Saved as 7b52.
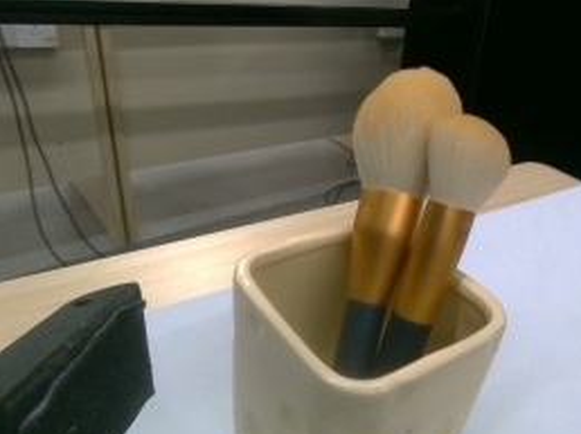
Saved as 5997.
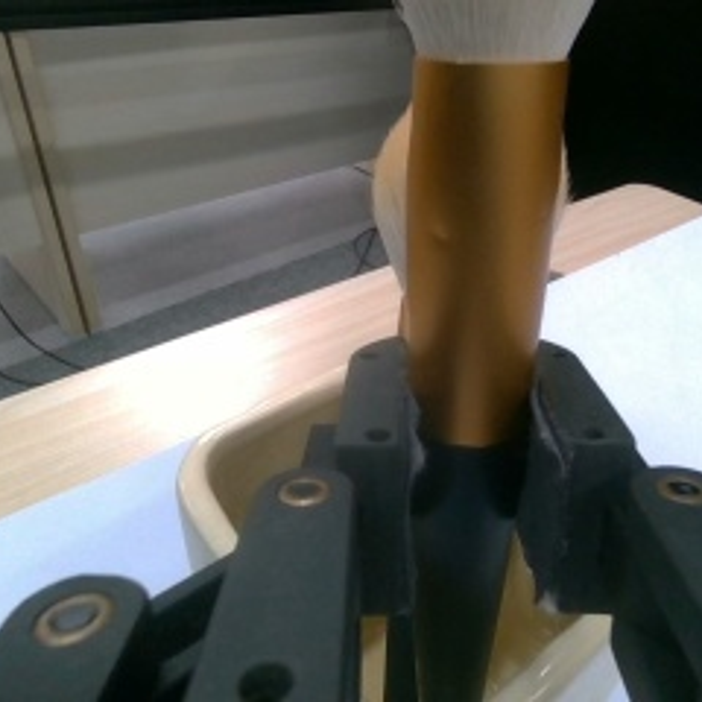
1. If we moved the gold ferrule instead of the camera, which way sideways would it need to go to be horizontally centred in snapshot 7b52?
left
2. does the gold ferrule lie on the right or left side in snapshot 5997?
right
